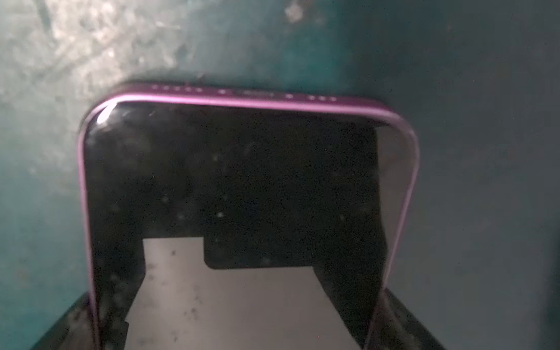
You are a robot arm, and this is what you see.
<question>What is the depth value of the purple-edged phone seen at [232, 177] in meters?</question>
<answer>0.075 m</answer>
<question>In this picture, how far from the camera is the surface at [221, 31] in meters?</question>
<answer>0.068 m</answer>
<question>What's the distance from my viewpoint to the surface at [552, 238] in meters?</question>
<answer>0.107 m</answer>
